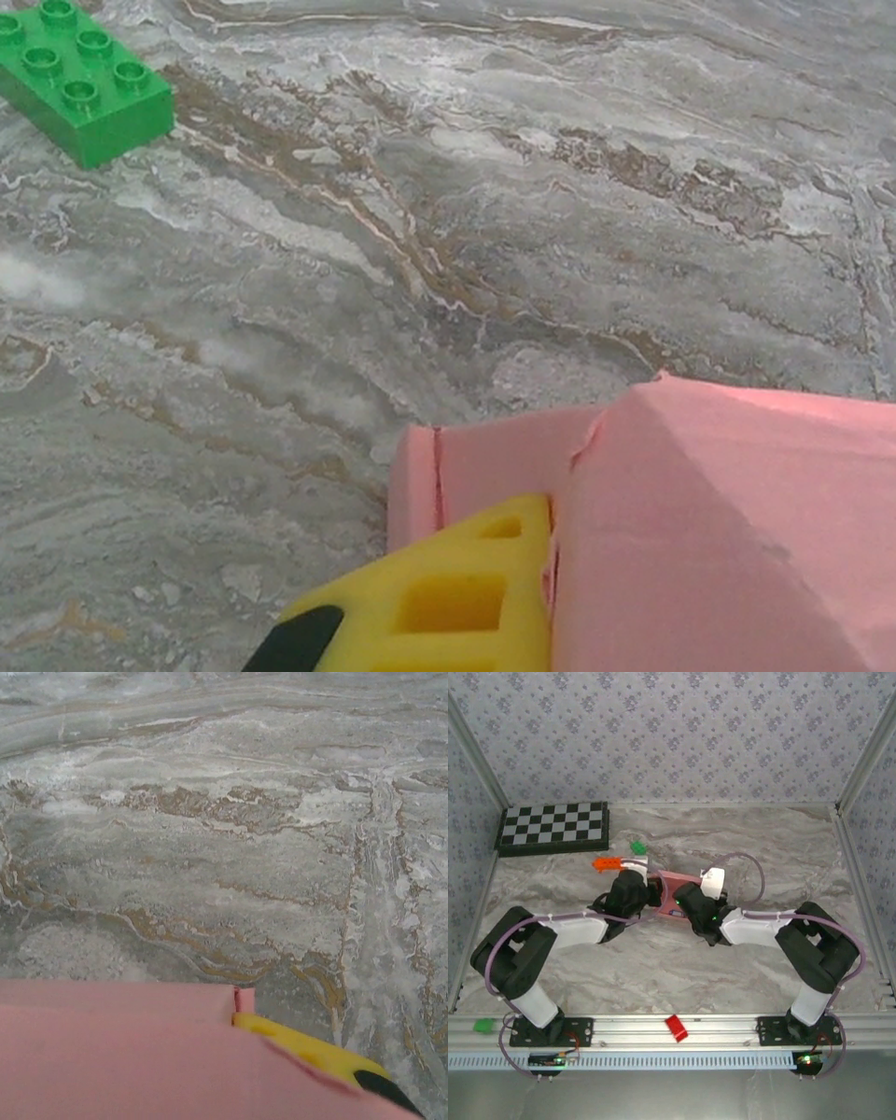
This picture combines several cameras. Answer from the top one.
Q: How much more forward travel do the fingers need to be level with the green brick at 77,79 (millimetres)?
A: Approx. 133 millimetres.
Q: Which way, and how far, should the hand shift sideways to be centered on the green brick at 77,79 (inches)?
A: Something like 5.5 inches left.
